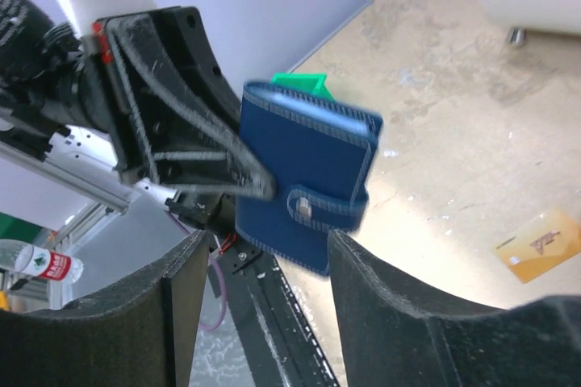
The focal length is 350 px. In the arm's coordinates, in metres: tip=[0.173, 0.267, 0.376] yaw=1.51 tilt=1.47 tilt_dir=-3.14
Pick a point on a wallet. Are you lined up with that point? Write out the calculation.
Wallet: pixel (308, 135)
Where the gripper would land, going straight down: (428, 348)
Gap right in the picture: about 0.020 m (measured in the arm's xy plane; from this camera angle, the point appears left of the landing spot)
Gap up in the picture: about 0.050 m
Picture right, in the arm's axes = (cos(yaw), sin(yaw)) = (cos(1.51), sin(1.51)) = (0.061, 0.998)
Picture up, in the arm's axes = (-sin(yaw), cos(yaw)) = (-0.998, 0.061)
Move = gap right * picture right + gap up * picture up = 0.020 * (0.061, 0.998) + 0.050 * (-0.998, 0.061) = (-0.049, 0.023) m
New position = tip + move = (0.173, 0.267) + (-0.049, 0.023) = (0.124, 0.290) m
Distance to move = sqrt((-0.049)^2 + 0.023^2) = 0.054 m
Lined up (within 0.02 m)? 0.054 >= 0.02, so no
